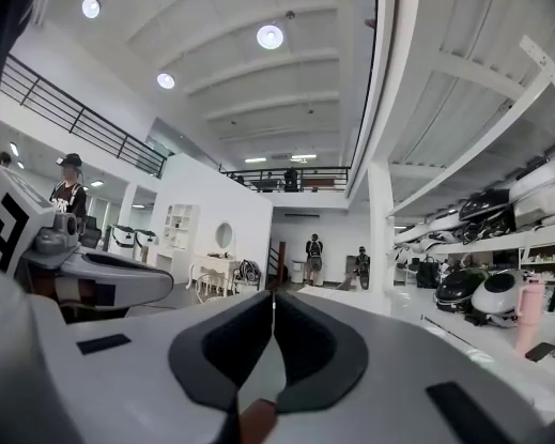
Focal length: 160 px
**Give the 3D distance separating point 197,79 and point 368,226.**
Approx. 752cm.

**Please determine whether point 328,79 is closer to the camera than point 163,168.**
Yes.

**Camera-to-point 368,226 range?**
Approx. 492cm.

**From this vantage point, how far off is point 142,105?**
Approx. 347cm.

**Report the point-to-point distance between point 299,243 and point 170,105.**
Approx. 664cm.

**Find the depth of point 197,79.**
Approx. 386cm.

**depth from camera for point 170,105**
Approx. 418cm.

